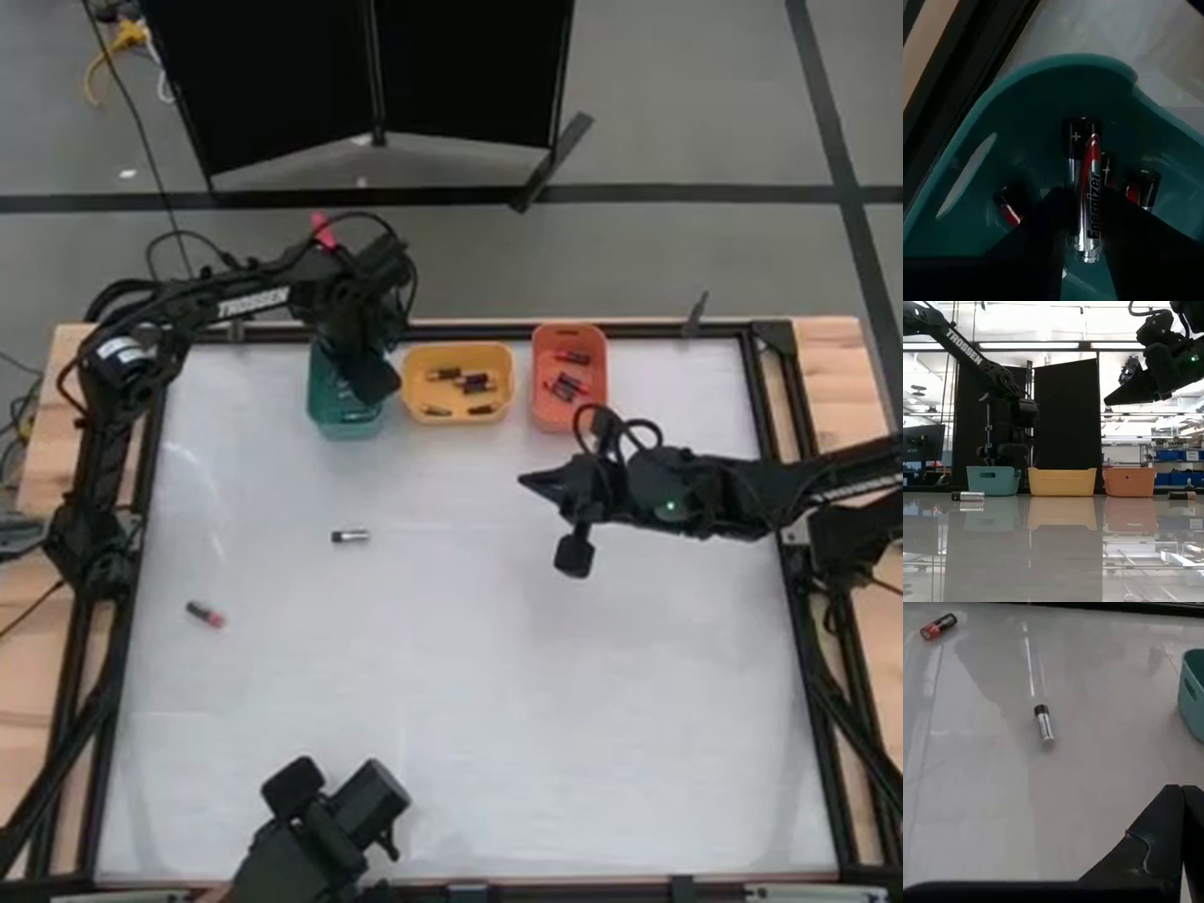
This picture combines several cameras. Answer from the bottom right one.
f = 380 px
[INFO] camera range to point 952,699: 15.5 in
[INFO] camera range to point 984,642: 18.9 in
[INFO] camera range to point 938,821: 11.5 in
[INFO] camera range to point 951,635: 19.1 in
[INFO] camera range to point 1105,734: 14.5 in
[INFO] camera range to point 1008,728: 14.5 in
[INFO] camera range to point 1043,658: 18.1 in
